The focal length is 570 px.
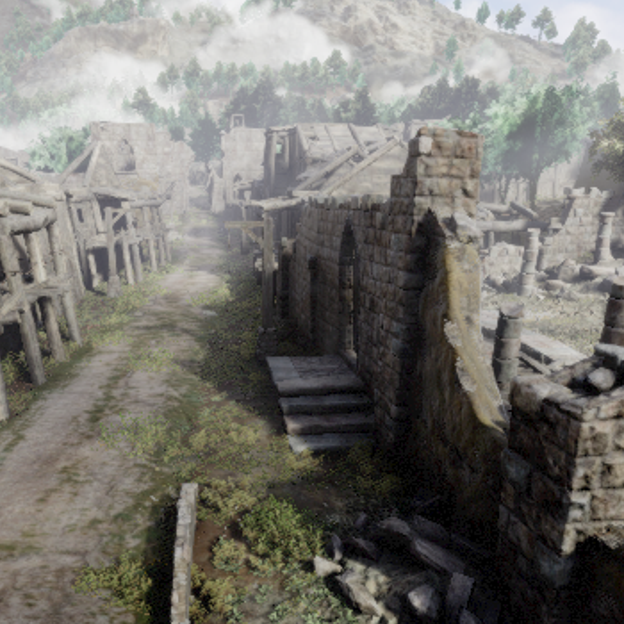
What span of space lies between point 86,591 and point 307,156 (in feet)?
137

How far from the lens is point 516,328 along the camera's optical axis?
46.0 feet

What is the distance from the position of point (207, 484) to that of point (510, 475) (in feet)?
21.1

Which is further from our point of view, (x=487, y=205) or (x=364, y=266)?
(x=487, y=205)

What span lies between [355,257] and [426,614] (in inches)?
431

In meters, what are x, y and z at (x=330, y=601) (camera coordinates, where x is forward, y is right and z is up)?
(8.62, 0.28, -4.55)

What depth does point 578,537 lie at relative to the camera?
682 centimetres

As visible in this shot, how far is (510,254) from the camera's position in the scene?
28.0m

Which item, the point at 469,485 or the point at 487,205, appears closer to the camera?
the point at 469,485

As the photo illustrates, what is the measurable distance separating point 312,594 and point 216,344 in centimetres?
1360

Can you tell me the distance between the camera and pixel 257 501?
35.7 feet

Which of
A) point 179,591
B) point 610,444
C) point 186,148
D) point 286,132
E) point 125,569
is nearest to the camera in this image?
point 610,444

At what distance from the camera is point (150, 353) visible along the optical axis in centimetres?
1865

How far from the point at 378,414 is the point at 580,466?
6923 millimetres

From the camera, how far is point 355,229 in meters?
15.9

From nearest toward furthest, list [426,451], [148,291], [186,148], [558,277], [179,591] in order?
[179,591], [426,451], [558,277], [148,291], [186,148]

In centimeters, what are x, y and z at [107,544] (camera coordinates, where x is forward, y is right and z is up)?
(931, -354, -403)

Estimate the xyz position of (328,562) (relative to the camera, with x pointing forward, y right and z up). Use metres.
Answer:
(9.20, 0.27, -4.18)

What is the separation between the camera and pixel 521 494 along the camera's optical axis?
7.59 meters

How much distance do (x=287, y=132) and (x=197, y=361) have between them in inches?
1612

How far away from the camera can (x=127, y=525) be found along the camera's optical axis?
9895 millimetres

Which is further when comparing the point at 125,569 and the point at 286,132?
the point at 286,132

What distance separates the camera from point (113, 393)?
51.8 ft
